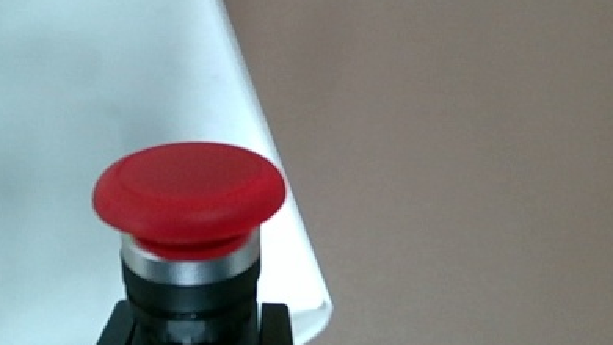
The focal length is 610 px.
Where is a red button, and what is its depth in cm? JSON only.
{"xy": [190, 199], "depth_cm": 11.5}
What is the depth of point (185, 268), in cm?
11.5
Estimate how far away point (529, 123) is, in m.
0.468
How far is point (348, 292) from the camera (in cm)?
44.9
